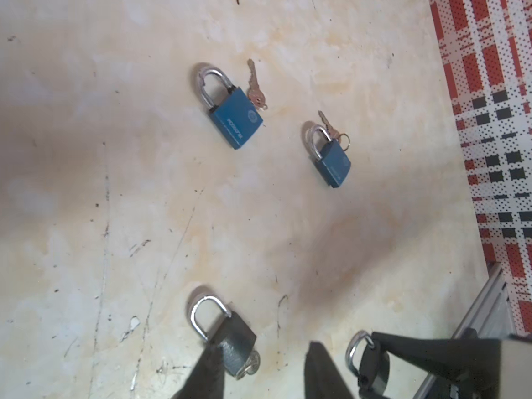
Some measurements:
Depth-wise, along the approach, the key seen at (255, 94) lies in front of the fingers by 225 mm.
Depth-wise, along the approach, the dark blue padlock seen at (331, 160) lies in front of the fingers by 233 mm.
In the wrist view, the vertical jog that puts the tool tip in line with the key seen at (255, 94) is 33 mm up.
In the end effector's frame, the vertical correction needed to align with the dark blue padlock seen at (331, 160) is 32 mm down.
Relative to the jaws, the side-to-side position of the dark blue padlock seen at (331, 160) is 74 mm right.
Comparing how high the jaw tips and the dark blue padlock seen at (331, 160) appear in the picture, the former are lower.
